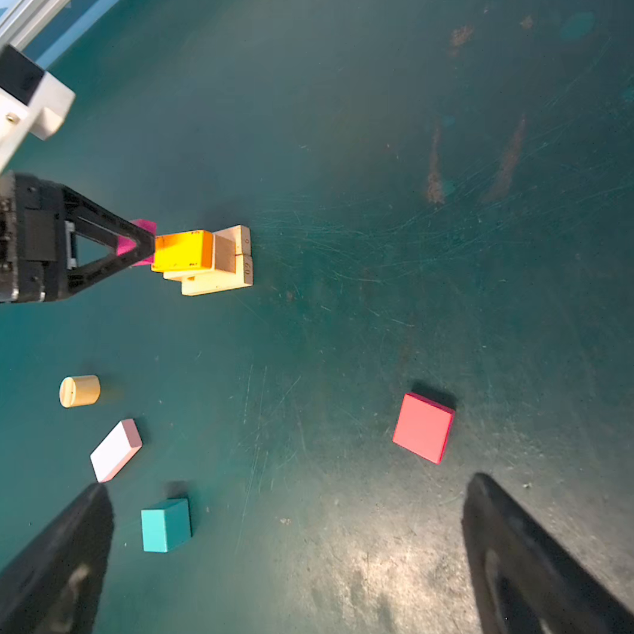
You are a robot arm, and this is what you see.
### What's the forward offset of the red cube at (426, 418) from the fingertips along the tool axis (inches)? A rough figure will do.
5 inches

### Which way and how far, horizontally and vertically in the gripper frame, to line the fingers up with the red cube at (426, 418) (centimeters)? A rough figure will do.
right by 10 centimeters and down by 10 centimeters

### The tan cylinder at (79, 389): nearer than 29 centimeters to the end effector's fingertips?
no

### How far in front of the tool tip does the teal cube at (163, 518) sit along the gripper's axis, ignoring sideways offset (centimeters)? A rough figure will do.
16 centimeters

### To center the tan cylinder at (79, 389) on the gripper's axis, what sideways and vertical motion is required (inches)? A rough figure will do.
left by 8 inches and down by 8 inches

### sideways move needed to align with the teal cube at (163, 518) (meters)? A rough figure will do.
left by 0.09 meters

